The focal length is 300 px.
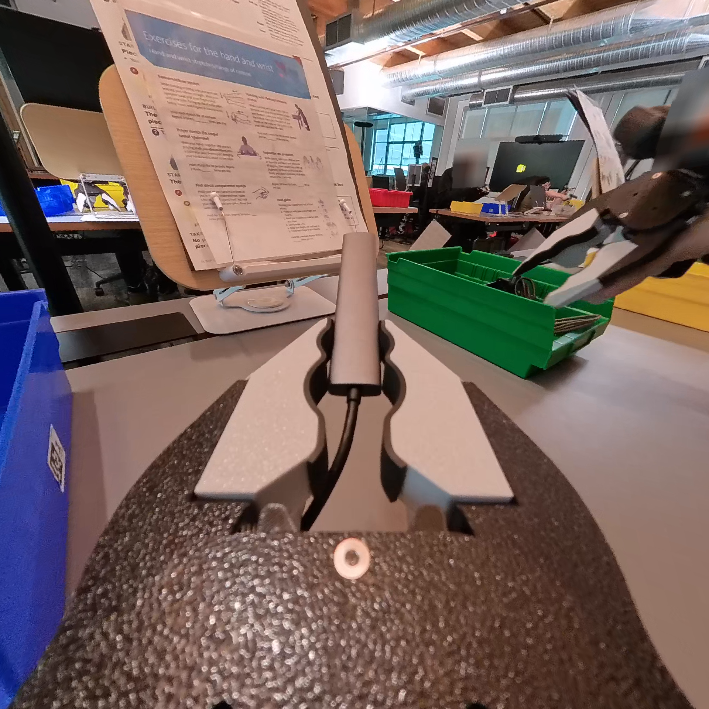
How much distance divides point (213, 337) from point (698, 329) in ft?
2.979

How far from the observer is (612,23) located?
3.767 meters

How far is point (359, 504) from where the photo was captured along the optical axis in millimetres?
221

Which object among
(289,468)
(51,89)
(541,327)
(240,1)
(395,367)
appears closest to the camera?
(289,468)

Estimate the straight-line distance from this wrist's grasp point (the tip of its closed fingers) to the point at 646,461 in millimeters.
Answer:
320

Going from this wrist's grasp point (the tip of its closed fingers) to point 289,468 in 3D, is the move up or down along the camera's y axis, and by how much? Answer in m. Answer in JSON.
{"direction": "down", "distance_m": 0.041}

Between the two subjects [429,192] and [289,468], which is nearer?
[289,468]

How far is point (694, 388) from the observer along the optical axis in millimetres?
397

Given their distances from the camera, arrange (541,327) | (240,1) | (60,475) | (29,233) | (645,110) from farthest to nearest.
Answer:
(29,233) > (240,1) > (541,327) > (645,110) > (60,475)

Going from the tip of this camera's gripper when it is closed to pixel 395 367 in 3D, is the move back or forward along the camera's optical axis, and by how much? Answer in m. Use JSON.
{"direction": "back", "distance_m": 0.051}

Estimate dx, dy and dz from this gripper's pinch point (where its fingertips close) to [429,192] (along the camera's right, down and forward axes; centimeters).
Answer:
(91.3, -196.3, 348.0)

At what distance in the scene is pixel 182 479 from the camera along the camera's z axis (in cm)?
6.6

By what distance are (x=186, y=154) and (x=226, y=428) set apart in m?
0.386

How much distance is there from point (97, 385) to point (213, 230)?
0.209m

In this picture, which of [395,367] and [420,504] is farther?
[395,367]

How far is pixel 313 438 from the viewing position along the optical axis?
7.6 centimetres

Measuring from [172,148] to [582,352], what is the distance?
0.615m

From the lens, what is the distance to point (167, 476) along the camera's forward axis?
2.63 inches

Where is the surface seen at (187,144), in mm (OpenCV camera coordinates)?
(-188, -236, 334)

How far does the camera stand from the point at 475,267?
599mm

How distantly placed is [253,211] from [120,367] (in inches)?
9.64

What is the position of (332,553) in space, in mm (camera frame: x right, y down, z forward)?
(-4, 34, 51)

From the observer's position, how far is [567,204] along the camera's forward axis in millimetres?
4195

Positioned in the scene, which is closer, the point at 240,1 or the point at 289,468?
the point at 289,468

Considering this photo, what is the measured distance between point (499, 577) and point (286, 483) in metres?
0.043

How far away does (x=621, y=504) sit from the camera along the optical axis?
236 millimetres

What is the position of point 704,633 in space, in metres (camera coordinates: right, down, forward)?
(0.197, 0.157, 0.168)
